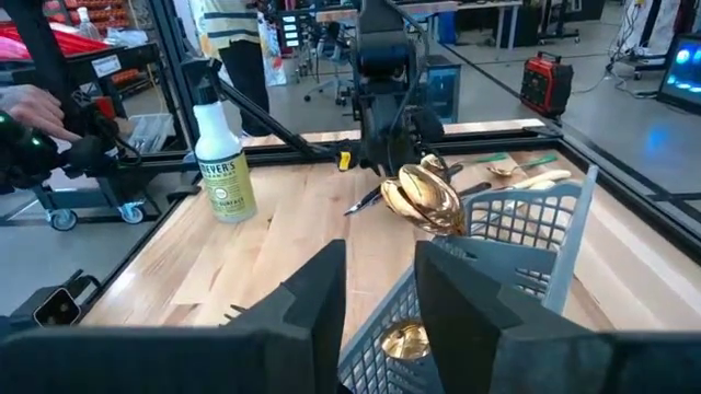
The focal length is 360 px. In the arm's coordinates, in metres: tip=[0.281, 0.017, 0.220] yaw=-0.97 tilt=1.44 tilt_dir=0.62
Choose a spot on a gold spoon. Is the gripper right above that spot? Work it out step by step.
Gold spoon: at (426, 197)
Going straight down, the gripper lands: below the image
Error right in the image ≈ 0.044 m
Error up in the image ≈ 0.166 m
Image right, in the arm's axes = (cos(yaw), sin(yaw)) = (cos(-0.97), sin(-0.97)) = (0.565, -0.825)
Image up, in the arm's axes = (-sin(yaw), cos(yaw)) = (0.825, 0.565)
Move = error right × image right + error up × image up = 0.044 × (0.565, -0.825) + 0.166 × (0.825, 0.565) = (0.162, 0.057) m
New position = tip + move = (0.281, 0.017) + (0.162, 0.057) = (0.443, 0.074) m
Length of the move = √(0.162² + 0.057²) = 0.172 m
Lined up (within 0.02 m)? 0.172 ≥ 0.02, so no
